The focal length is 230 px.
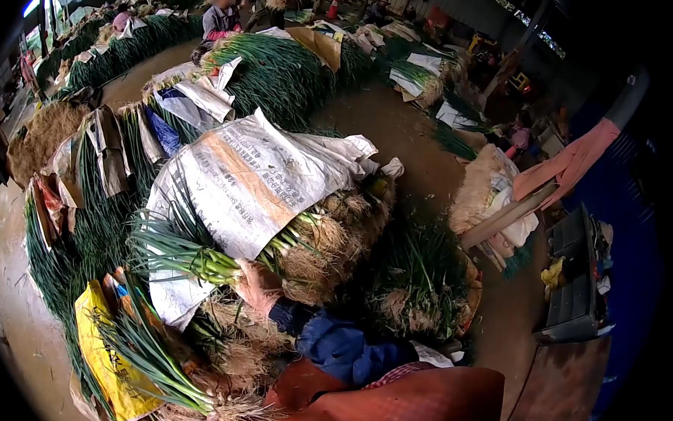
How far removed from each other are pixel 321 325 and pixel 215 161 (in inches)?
23.85

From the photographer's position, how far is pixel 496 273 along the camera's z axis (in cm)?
163.8

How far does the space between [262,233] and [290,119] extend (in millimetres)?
1343

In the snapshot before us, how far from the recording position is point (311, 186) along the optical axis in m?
0.66

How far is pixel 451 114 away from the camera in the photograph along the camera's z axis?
2562 millimetres

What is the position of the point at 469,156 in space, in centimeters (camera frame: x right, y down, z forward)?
(158.4, -62.3, 233.8)

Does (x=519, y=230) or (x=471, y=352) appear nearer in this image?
(x=471, y=352)

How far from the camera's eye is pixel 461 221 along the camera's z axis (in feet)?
5.49

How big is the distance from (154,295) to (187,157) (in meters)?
0.49

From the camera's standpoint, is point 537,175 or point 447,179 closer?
point 537,175

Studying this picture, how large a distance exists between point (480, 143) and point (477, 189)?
1223 millimetres

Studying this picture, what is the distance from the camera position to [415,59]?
250.2 cm

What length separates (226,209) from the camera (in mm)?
589

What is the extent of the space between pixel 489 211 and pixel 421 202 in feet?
1.89

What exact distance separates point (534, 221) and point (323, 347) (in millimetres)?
1844

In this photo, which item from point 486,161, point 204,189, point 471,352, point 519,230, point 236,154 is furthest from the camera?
point 486,161

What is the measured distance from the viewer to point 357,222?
2.322ft

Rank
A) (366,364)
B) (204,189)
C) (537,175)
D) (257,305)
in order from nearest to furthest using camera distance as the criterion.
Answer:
(366,364), (257,305), (204,189), (537,175)

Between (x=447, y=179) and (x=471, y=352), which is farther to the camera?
(x=447, y=179)

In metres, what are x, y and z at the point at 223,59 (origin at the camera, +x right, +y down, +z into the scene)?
(-0.841, -1.147, 1.310)

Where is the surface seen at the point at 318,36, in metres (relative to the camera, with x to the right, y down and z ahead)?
(-0.158, -1.745, 1.825)

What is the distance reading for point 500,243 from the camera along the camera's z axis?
1.51m

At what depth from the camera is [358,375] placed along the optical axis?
0.27 meters
